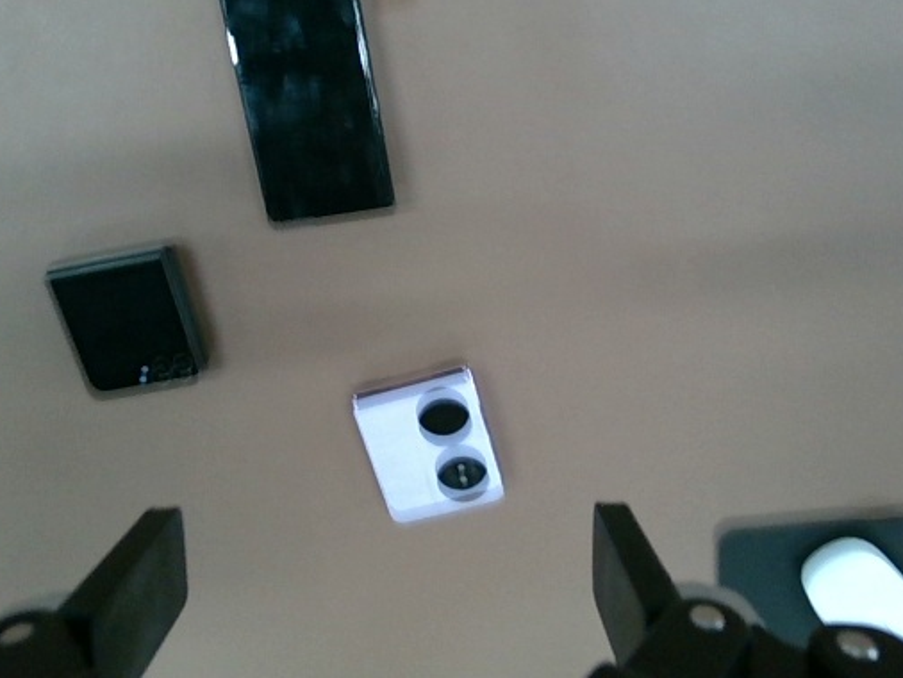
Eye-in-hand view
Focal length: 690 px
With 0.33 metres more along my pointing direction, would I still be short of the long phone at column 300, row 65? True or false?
False
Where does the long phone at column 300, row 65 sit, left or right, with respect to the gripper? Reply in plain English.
Aligning the TCP with the long phone at column 300, row 65 requires a shift to the left.
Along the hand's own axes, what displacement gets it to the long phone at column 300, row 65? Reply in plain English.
Measured from the fingertips in the gripper frame, the long phone at column 300, row 65 lies 0.063 metres to the left, 0.147 metres up and 0.222 metres forward.
